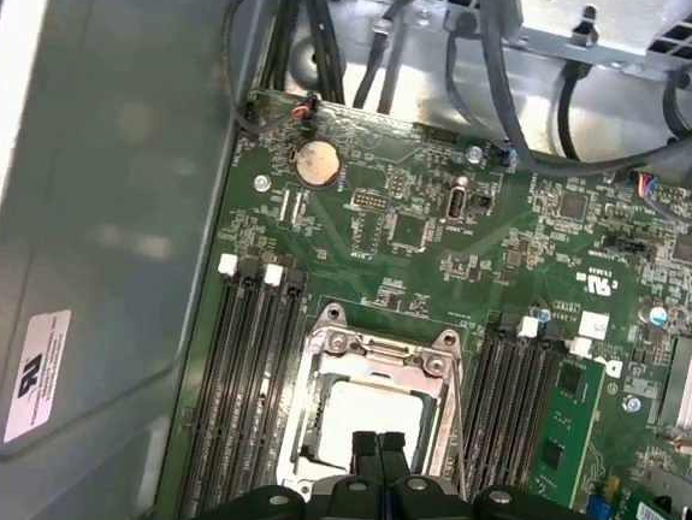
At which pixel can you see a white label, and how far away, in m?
[36, 362], 0.113 meters
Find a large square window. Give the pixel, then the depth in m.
I can't see the large square window here.
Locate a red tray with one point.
This image doesn't seem to have a red tray in it.
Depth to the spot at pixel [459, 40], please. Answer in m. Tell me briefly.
Depth: 0.240 meters.
